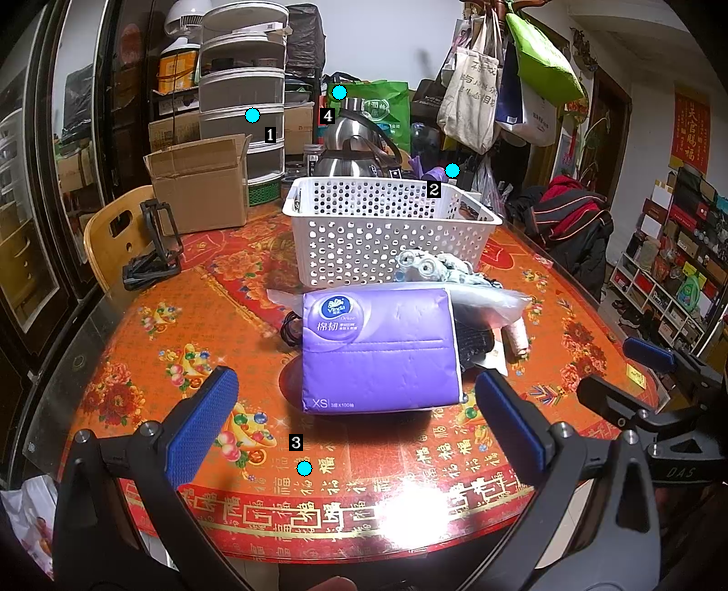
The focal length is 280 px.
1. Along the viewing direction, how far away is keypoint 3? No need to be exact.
8 in
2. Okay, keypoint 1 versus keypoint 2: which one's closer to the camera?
keypoint 1
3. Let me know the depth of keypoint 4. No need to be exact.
41 in
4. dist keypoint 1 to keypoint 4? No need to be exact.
27 in
